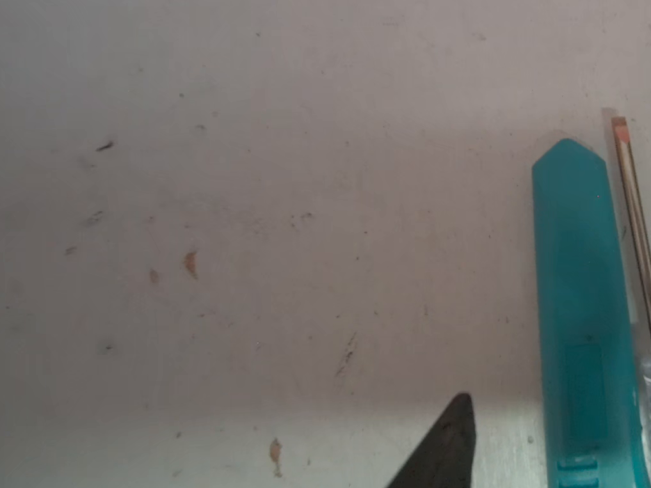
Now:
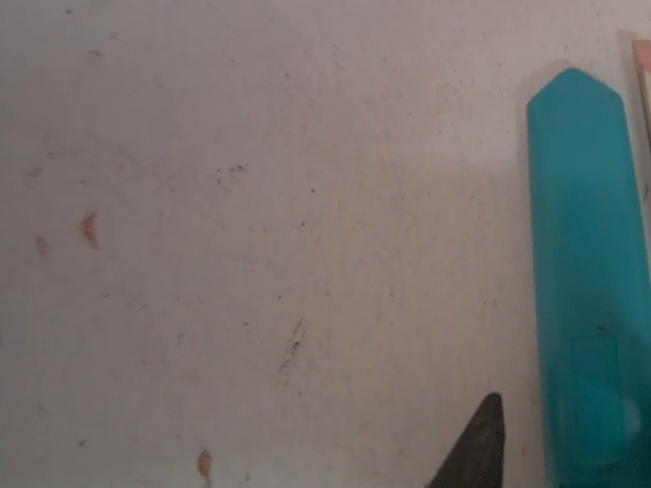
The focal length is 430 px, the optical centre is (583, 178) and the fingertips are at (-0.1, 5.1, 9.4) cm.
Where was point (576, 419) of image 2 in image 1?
[569, 412]
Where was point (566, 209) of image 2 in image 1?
[562, 246]
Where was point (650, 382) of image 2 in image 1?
[627, 381]
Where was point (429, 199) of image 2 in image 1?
[455, 238]
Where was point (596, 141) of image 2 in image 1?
[584, 194]
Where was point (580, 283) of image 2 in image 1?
[572, 304]
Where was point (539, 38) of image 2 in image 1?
[541, 114]
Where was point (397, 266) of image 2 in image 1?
[430, 291]
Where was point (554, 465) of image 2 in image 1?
[553, 449]
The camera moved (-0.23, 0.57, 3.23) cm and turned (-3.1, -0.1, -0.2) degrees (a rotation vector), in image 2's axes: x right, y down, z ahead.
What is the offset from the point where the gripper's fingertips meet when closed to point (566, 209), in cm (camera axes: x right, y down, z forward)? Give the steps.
Match in image 1: (562, 246)
Lens distortion: small, but non-square pixels can throw off triangulation
Estimated depth ≈ 10.0 cm
Right of the camera = (x − centre x) × depth / focal length = (566 − 583) × 10.0 / 430 = -0.4 cm
Down from the camera = (y − centre y) × depth / focal length = (209 − 178) × 10.0 / 430 = 0.7 cm
Offset = (right, down, depth) − fingertips = (-0.4, 0.7, 10.0) − (-0.1, 5.1, 9.4) = (-0.3, -4.4, 0.6) cm
Between the fingers? no
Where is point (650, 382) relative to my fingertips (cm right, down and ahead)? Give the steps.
Match in image 1: (627, 381)
Lens distortion: small, but non-square pixels can throw off triangulation
Estimated depth ≈ 9.7 cm
Right of the camera ≈ 1.5 cm
Down from the camera ≈ 4.3 cm
Offset = (right, down, depth) − fingertips = (1.5, 4.3, 9.7) − (-0.1, 5.1, 9.4) = (1.6, -0.8, 0.3) cm
Between the fingers? maybe
